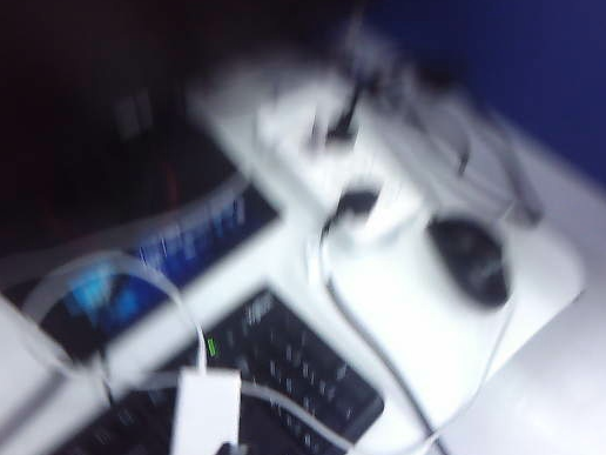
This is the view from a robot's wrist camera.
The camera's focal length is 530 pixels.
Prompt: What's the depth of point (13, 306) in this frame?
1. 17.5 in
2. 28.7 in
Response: 1

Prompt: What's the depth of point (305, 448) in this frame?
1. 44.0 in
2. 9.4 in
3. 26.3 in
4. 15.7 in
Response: 4

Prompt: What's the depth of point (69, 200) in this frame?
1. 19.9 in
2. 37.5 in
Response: 1

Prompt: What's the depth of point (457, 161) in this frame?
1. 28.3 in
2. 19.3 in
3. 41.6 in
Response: 1

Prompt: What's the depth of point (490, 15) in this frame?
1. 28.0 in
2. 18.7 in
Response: 1

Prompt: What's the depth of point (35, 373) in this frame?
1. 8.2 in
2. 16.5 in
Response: 2

